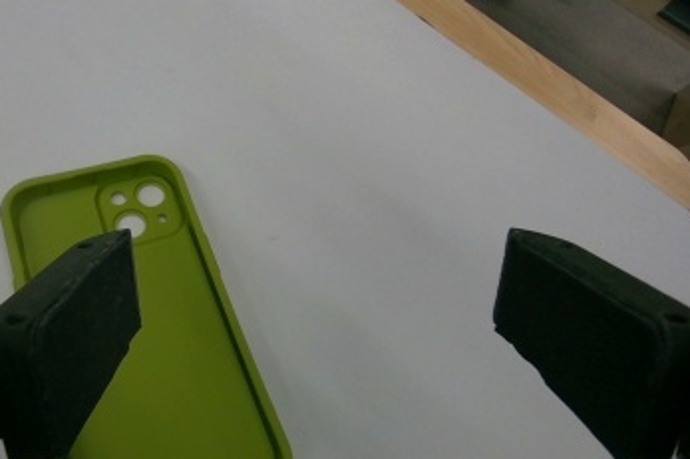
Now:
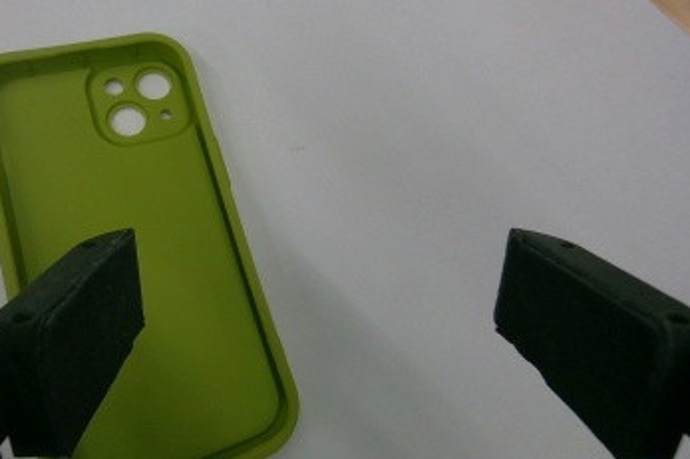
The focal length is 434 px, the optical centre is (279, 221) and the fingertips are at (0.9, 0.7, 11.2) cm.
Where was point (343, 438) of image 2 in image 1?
out of view
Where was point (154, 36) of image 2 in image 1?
[150, 157]
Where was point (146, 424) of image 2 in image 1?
out of view
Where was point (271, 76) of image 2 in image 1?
[247, 180]
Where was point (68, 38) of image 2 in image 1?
[80, 164]
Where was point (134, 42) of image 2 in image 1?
[134, 163]
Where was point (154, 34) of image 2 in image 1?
[149, 156]
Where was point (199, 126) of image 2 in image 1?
[191, 225]
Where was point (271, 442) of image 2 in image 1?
out of view
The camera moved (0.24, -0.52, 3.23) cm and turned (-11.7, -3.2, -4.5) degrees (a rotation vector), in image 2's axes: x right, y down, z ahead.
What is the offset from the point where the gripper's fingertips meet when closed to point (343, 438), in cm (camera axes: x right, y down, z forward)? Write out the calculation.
In image 1: out of view, so can't triangulate
Depth ~ 14.7 cm
Right of the camera = (x - centre x) * depth / focal length = (343 - 279) * 14.7 / 434 = 2.2 cm
Down from the camera = (y - centre y) * depth / focal length = (438 - 221) * 14.7 / 434 = 7.3 cm
Offset = (right, down, depth) - fingertips = (2.2, 7.3, 14.7) - (0.9, 0.7, 11.2) = (1.3, 6.6, 3.5) cm
Between the fingers? no
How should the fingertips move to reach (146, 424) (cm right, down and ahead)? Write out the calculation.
In image 1: out of view, so can't triangulate
Depth ~ 13.4 cm
Right of the camera = (x - centre x) * depth / focal length = (146 - 279) * 13.4 / 434 = -4.1 cm
Down from the camera = (y - centre y) * depth / focal length = (424 - 221) * 13.4 / 434 = 6.3 cm
Offset = (right, down, depth) - fingertips = (-4.1, 6.3, 13.4) - (0.9, 0.7, 11.2) = (-5.0, 5.6, 2.2) cm
Between the fingers? no
